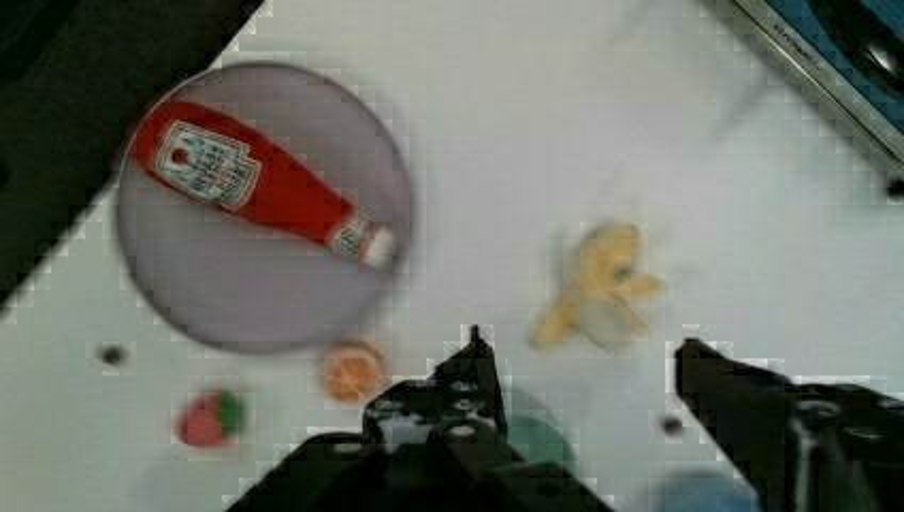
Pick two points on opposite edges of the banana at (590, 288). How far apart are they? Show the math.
Actual size ≈ 7.9 cm
Endpoints: (558, 274), (640, 311)
Apparent size = √((640 − 558)² + (311 − 274)²) = 90 px
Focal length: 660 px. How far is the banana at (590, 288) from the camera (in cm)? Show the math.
Distance = focal length × actual size / apparent size = 660 × 7.9 / 90 = 57.9 cm
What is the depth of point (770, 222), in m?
0.581
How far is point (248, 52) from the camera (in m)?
0.583
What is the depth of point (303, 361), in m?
0.580
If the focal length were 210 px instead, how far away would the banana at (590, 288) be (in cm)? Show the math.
Distance = focal length × actual size / apparent size = 210 × 7.9 / 90 = 18.4 cm
